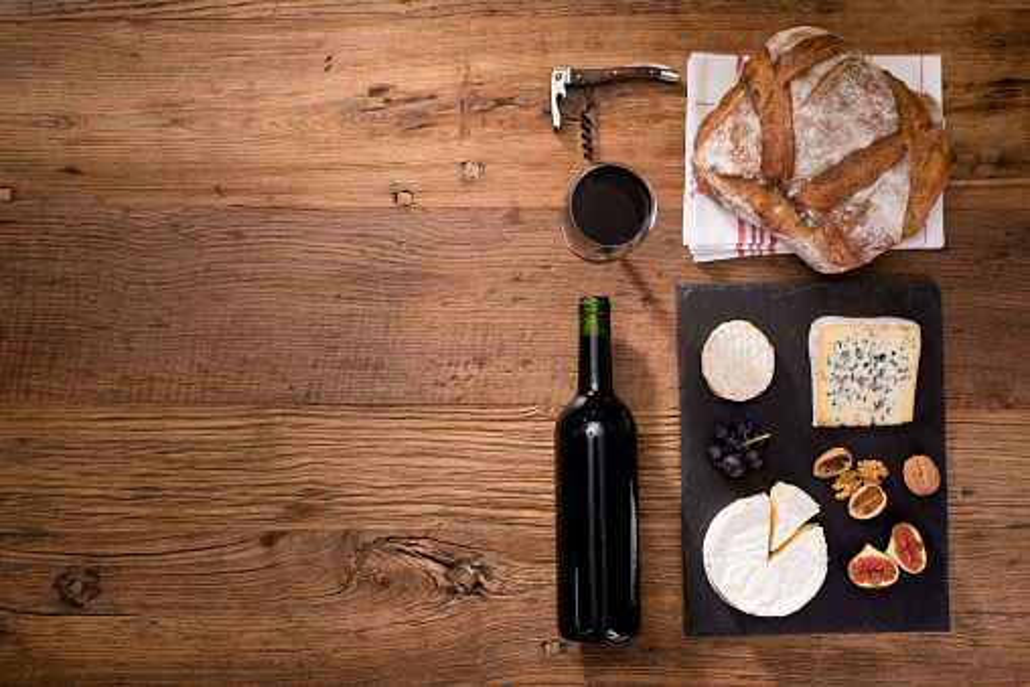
Let's figure out how wide the dark wine bottle seen at [599, 495] is. No need to be exact. Answer in a sentence.
I'd put it at 7 cm.
Do you know how wide the corkscrew screw is? No need to be exact. Tell me briefly.
Looks like 11 cm.
Check whether the rustic bread loaf measures more than 10 cm from side to side.
yep
How much is the distance from the blue veined cheese seen at [862, 371] to the dark wine bottle seen at [599, 495]? No need to be exact. Tell me briefly.
Just about 28 cm.
Hey, how wide's the folded cloth napkin seen at [724, 223]? No need to be exact. Answer in a sentence.
It measures about 25 cm.
What's the distance to the folded cloth napkin seen at [724, 223] from the camera position? No need to be exact. Tell me briefly.
85 cm.
Find the distance between the rustic bread loaf seen at [824, 150] and the corkscrew screw seen at [589, 92]. No need to be exact. Tell me briefly.
Looks like 22 cm.
